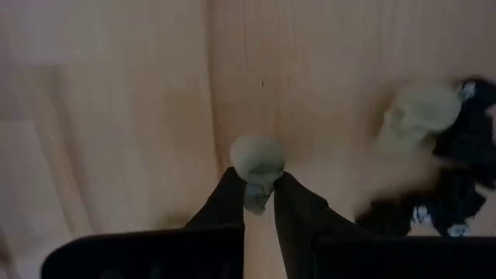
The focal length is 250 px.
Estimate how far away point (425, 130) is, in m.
0.098
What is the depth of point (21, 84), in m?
0.120
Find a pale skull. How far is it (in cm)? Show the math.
Position in the image: (421, 115)
Edge pixels: (399, 90), (427, 134)
Span in the image = √((427 − 399)² + (134 − 90)²) = 52 px
Real span ≈ 2.0 cm
Depth = focal length × real span ÷ span in the image = 250 × 2.0 ÷ 52 = 9.6 cm
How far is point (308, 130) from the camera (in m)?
0.116
